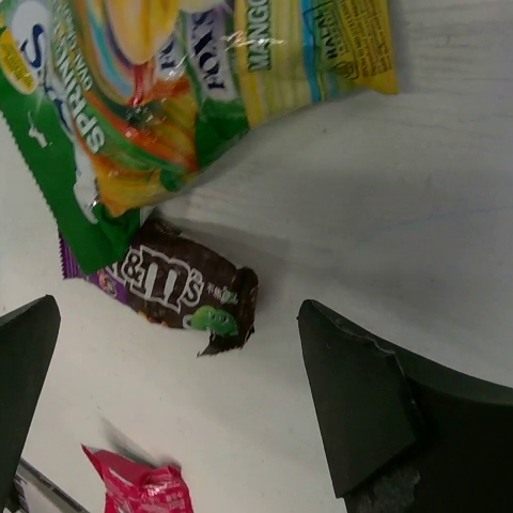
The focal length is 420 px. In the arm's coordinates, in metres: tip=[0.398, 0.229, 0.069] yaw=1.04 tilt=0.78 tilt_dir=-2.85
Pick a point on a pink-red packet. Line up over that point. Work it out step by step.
Pink-red packet: at (137, 488)
Where the gripper would land: (220, 283)
Offset right in the image ≈ -0.067 m
Offset up in the image ≈ -0.176 m
Image right, in the arm's axes = (cos(yaw), sin(yaw)) = (cos(1.04), sin(1.04)) = (0.506, 0.862)
Image up, in the arm's axes = (-sin(yaw), cos(yaw)) = (-0.862, 0.506)
Move = offset right × image right + offset up × image up = -0.067 × (0.506, 0.862) + (-0.176) × (-0.862, 0.506) = (0.118, -0.147) m
New position = tip + move = (0.398, 0.229) + (0.118, -0.147) = (0.516, 0.082) m
Distance to move = √(0.118² + (-0.147)²) = 0.189 m
Lined up before the move (within 0.02 m)? 0.189 ≥ 0.02, so no
